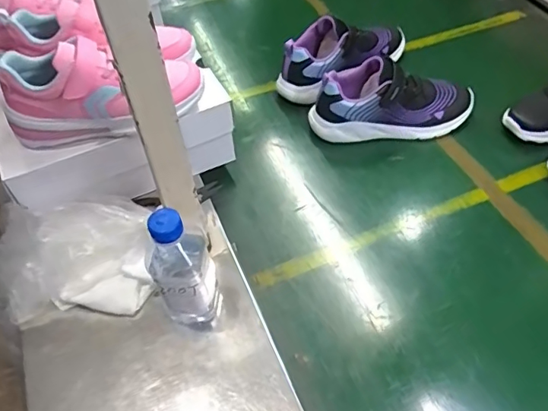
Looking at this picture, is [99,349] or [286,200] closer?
[99,349]

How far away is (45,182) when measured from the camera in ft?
2.027

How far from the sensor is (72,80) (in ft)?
1.829

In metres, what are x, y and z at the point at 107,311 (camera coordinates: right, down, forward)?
(-0.196, 0.124, 0.598)

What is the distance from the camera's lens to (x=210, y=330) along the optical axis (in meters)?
0.580

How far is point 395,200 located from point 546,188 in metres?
0.213

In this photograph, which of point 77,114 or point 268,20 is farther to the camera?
point 268,20

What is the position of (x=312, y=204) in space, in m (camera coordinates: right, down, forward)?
(0.054, -0.001, 0.720)

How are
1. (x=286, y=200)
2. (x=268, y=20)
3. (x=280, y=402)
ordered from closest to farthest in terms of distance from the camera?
(x=280, y=402)
(x=286, y=200)
(x=268, y=20)

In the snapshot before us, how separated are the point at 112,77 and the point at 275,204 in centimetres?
27.6

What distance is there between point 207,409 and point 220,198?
30.4 cm

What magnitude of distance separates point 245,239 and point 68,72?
0.301 m

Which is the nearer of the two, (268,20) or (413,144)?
(413,144)

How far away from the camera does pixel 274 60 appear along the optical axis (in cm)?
97.6

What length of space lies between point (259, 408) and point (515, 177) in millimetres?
489

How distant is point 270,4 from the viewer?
102.4cm

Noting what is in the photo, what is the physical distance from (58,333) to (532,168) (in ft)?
2.218

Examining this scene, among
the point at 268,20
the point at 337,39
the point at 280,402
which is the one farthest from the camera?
the point at 268,20

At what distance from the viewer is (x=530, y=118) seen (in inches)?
29.45

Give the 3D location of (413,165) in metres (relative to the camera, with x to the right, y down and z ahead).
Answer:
(0.208, -0.060, 0.759)

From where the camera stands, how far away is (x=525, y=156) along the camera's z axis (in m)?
0.757

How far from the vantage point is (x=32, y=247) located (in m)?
0.583

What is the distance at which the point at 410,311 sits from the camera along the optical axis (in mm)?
606
